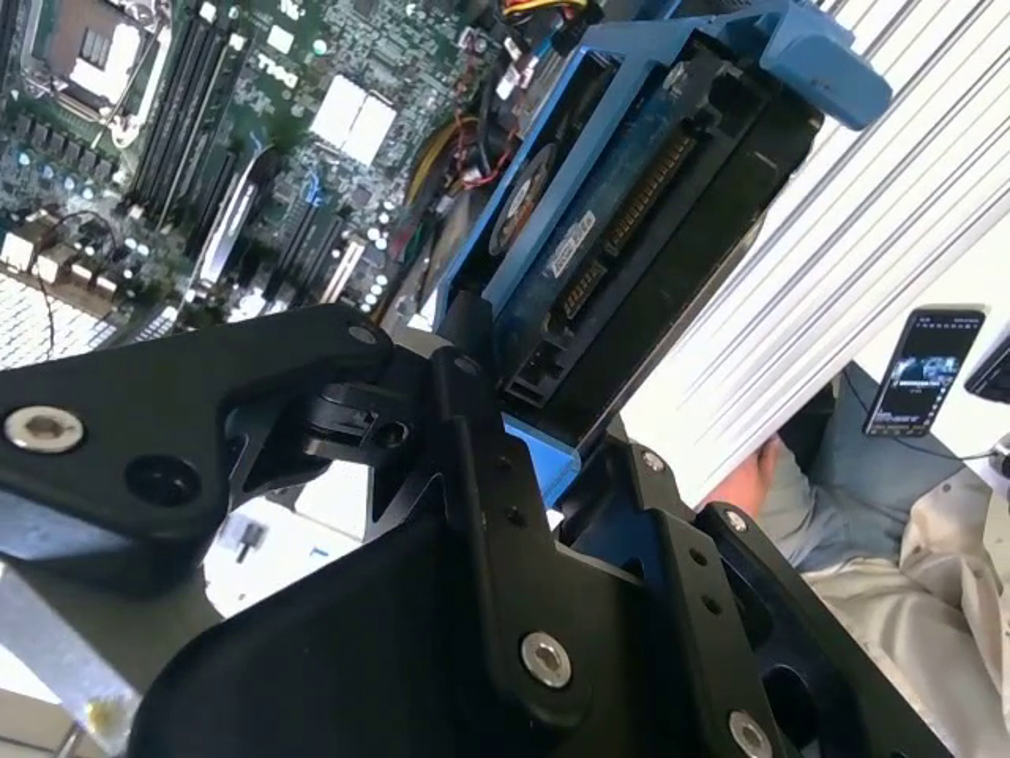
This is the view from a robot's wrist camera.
- max dimension of the phone: 6 inches
- nearest pick (the blue-railed disk, the motherboard): the blue-railed disk
- the ribbed tabletop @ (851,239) depth: 19 inches
- Euclidean the ribbed tabletop–the phone @ (922,371): 11 inches
